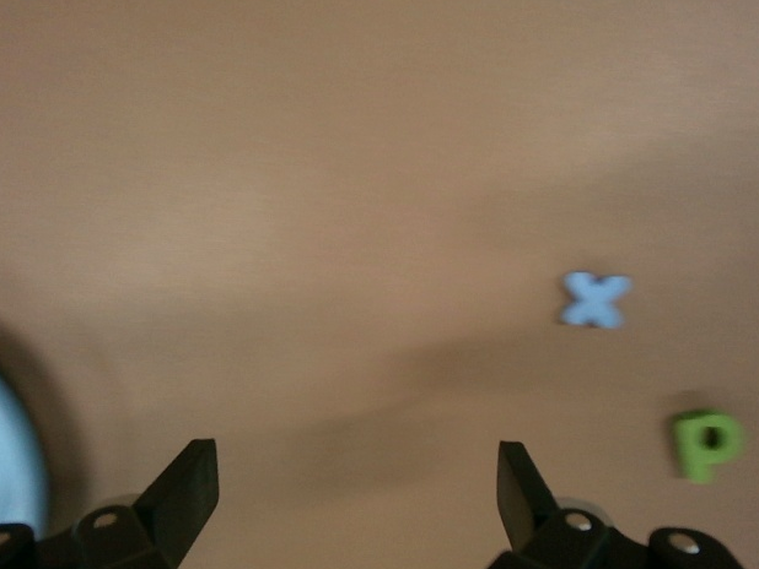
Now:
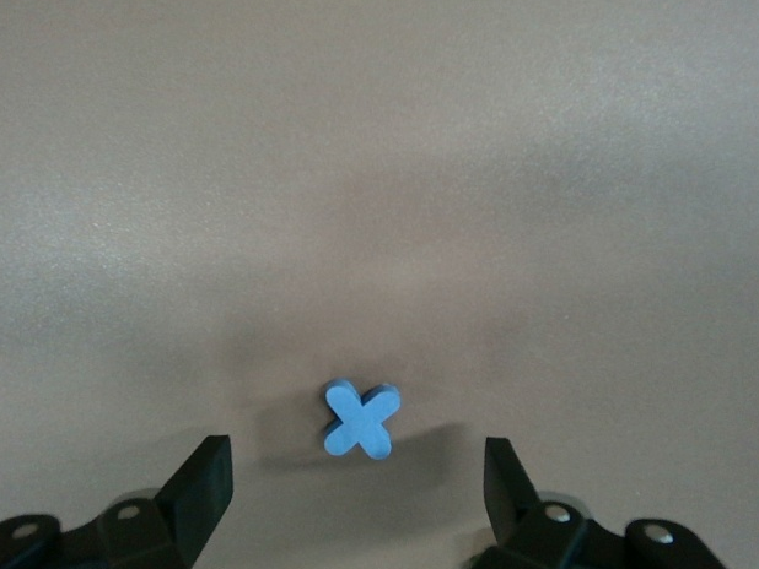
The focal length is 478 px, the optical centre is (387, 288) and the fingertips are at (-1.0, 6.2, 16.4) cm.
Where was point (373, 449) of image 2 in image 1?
[607, 320]
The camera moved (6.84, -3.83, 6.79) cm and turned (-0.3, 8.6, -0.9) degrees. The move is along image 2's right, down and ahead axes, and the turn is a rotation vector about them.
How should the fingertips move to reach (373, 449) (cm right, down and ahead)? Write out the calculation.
Match in image 1: (607, 320)
Lens distortion: small
With the camera's turn undone = (607, 320) rotated by (0.3, -8.6, 0.9) degrees = (525, 319)
Parallax in x = 525 - 373 = 152 px
Pixels from centre = 525 - 387 = 138 px
Depth = (focal length × move right - pixels from centre × move ahead) / parallax = (478 × 6.84 - 138 × 6.79) / 152 = (3269.52 - 937.02) / 152 = 2332.5 / 152 = 15.3 cm
Right of the camera = (x - centre x) × depth / focal length = (373 - 387) × 15.3 / 478 = -0.4 cm
Down from the camera = (y - centre y) × depth / focal length = (449 - 288) × 15.3 / 478 = 5.2 cm
From the fingertips = (right, down, depth) - fingertips = (-0.4, 5.2, 15.3) - (-1.0, 6.2, 16.4) = (0.6, -1.0, -1.1) cm
Between the fingers? maybe
